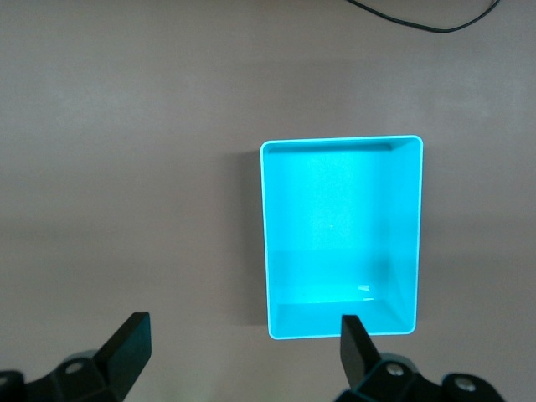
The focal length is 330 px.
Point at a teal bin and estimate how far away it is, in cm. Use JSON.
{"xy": [341, 197], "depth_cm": 59.1}
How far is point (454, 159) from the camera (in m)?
0.576
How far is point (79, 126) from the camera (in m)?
0.568
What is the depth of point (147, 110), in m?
0.563
